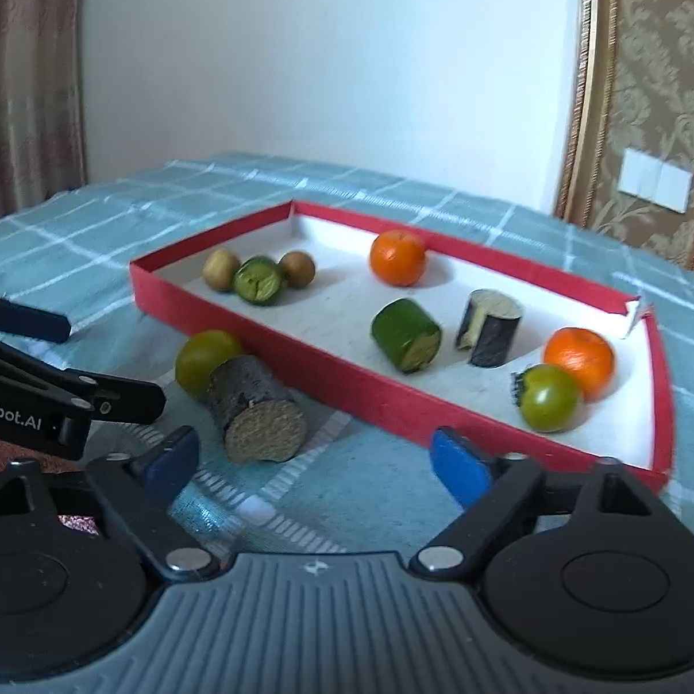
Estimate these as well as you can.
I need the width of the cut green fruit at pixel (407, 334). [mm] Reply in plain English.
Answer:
I'd put it at 38 mm.
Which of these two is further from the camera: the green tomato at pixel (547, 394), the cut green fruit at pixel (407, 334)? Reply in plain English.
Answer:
That's the cut green fruit.
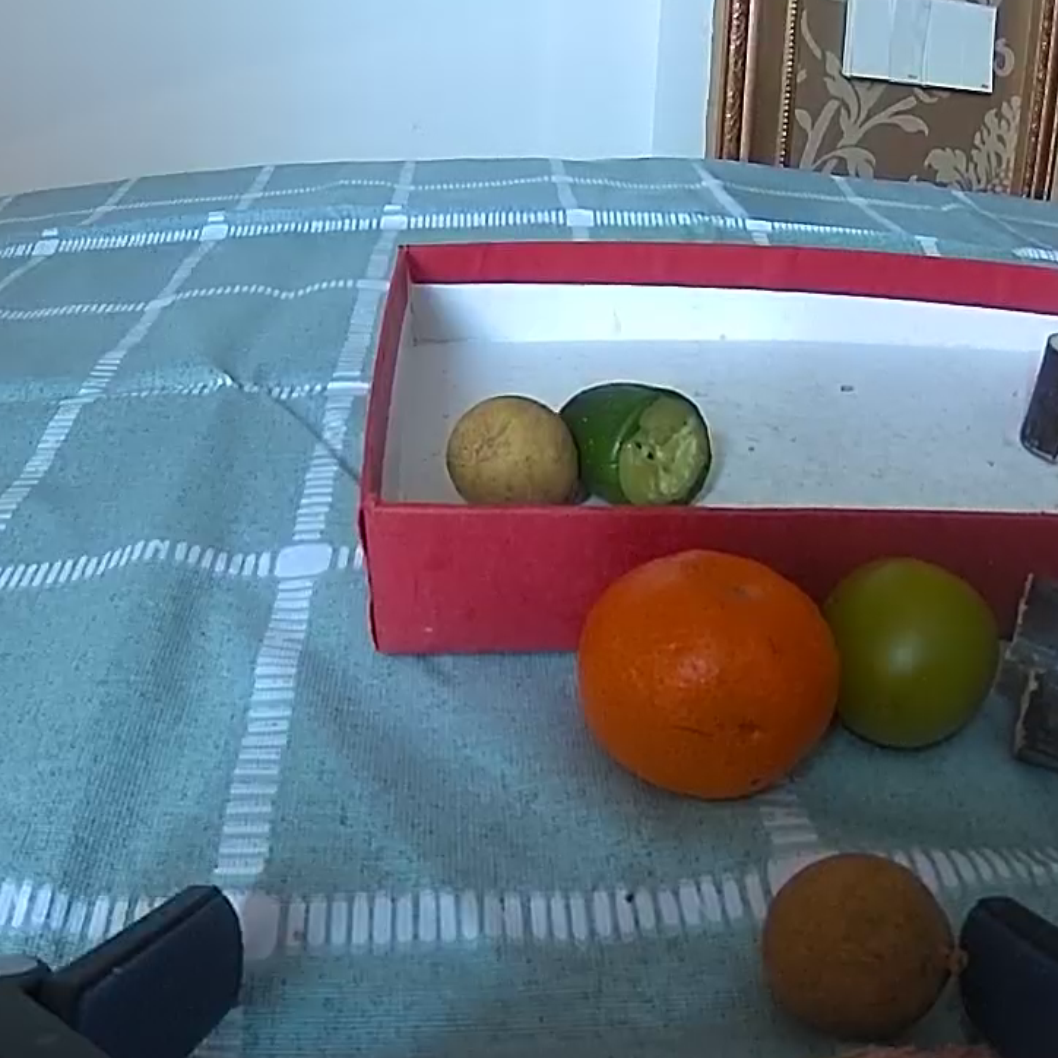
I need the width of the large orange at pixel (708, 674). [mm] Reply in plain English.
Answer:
I'd put it at 42 mm.
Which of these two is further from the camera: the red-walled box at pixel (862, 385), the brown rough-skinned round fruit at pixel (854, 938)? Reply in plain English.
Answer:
That's the red-walled box.
